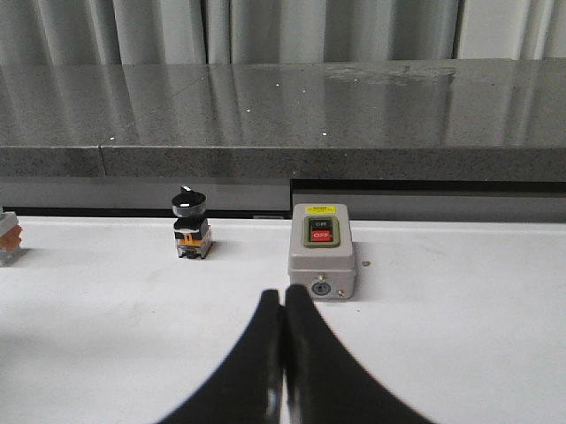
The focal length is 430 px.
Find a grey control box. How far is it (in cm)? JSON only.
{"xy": [321, 251], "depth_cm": 38.0}
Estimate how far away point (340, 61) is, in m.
1.09
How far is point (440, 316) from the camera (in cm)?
37.2
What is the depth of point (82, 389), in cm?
31.7
